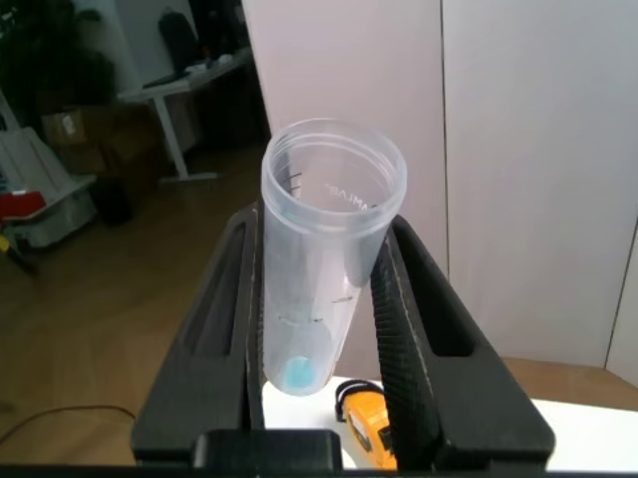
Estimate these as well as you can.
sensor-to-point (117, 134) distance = 2.9 m
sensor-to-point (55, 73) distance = 2.8 m
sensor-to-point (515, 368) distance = 1.3 m
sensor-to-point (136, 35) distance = 3.1 m
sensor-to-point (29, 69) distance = 2.7 m
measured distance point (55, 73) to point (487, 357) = 3.5 m
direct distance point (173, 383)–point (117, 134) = 3.3 m
